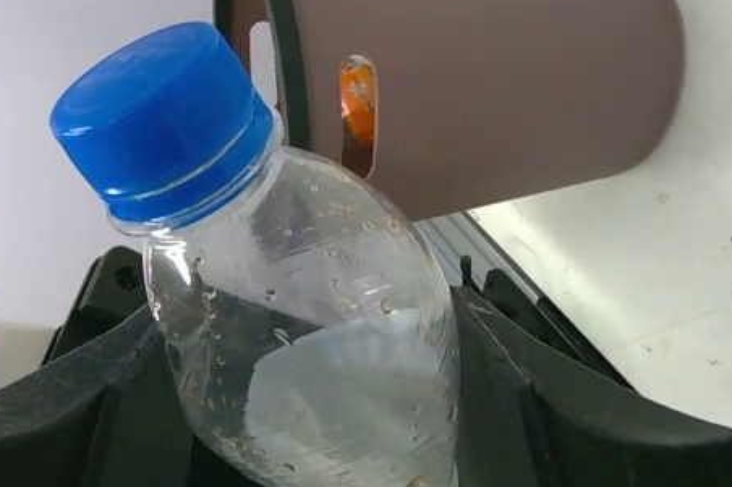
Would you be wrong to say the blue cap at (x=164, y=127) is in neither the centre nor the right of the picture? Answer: No
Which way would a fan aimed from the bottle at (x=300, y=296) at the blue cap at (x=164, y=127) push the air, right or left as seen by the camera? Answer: Left
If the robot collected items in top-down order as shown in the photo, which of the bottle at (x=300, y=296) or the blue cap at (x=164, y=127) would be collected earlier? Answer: The blue cap
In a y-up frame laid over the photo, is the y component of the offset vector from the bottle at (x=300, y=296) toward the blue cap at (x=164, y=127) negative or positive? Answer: Positive
